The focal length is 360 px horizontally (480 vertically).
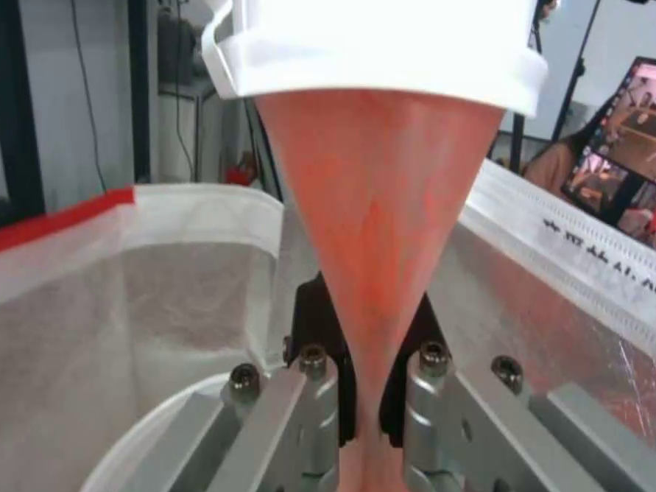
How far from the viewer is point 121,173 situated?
115.7cm

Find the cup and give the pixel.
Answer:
[383, 212]

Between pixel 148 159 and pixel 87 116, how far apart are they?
0.856ft

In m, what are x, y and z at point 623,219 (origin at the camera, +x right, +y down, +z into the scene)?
(0.992, -0.066, 1.197)

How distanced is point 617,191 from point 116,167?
5.508 ft

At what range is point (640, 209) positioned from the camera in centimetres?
114.6

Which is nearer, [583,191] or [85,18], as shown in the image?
[85,18]

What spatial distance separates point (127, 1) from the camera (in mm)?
1008

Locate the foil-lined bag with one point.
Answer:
(118, 286)

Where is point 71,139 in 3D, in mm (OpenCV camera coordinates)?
(-658, -205, 905)

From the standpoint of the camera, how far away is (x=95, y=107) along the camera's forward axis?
983 millimetres

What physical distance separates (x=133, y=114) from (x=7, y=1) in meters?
0.565

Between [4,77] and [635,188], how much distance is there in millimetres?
1670

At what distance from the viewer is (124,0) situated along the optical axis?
1.019 meters

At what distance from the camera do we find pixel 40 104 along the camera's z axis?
79.3 cm

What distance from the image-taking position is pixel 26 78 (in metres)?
0.622

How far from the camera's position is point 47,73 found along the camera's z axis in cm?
79.7

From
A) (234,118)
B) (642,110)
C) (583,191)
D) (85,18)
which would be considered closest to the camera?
(85,18)

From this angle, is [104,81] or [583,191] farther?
[583,191]
